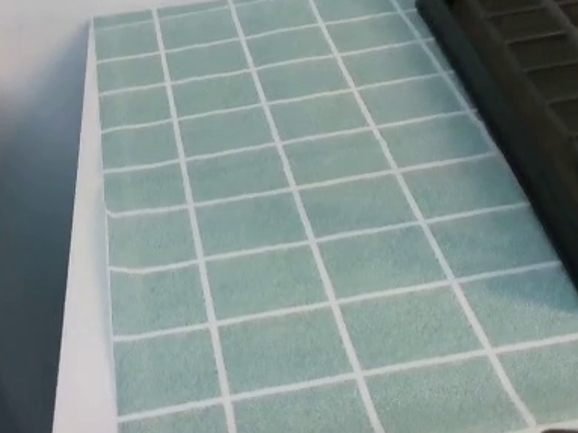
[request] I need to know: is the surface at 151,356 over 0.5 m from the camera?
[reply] no
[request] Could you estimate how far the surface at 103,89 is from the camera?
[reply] Looks like 51.1 cm.
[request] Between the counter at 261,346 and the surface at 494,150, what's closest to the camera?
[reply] The nearer one is the counter at 261,346.
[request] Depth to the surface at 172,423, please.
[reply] Close to 30.8 cm.
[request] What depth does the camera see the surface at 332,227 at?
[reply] That's 39.3 cm.
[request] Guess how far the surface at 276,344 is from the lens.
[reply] Depth: 33.6 cm.
